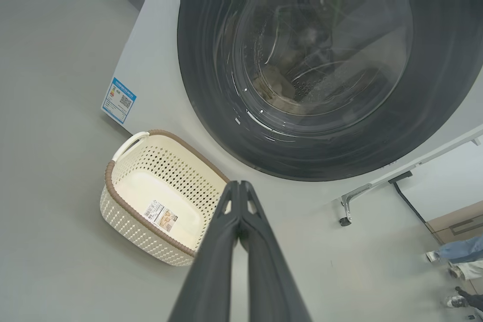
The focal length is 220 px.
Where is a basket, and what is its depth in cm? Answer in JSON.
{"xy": [165, 184], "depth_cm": 60.1}
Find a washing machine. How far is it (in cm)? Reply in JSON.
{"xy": [320, 92], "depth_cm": 44.6}
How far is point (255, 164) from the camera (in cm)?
49.6
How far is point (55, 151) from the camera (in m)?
0.48
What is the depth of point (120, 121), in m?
0.59
